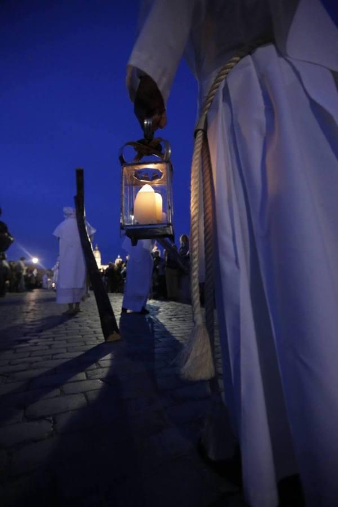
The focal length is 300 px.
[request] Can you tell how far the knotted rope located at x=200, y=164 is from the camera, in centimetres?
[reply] approx. 83 cm
